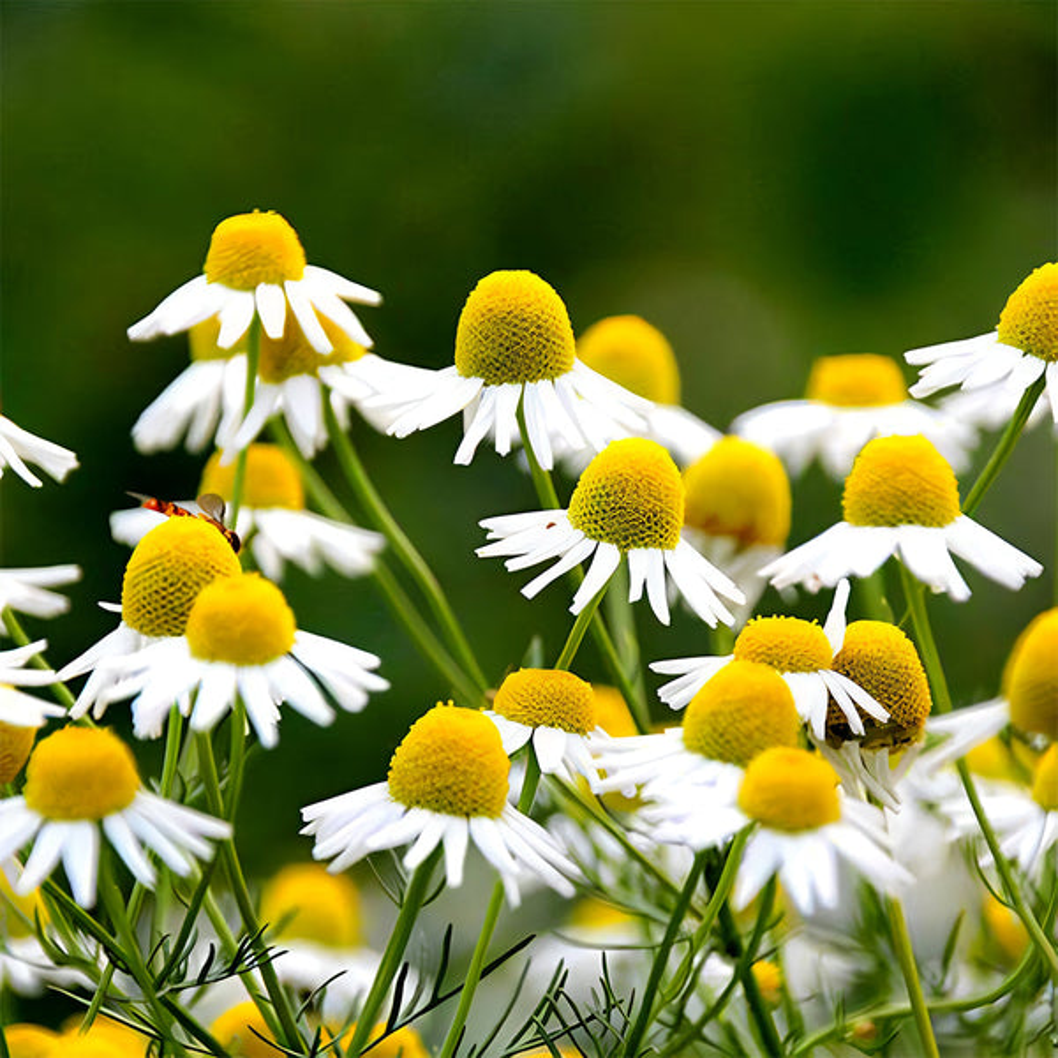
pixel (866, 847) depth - 15.7 cm
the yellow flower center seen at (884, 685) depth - 17.6 cm
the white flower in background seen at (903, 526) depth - 19.0 cm
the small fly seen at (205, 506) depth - 20.1 cm
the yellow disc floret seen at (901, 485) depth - 19.0 cm
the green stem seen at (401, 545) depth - 19.9 cm
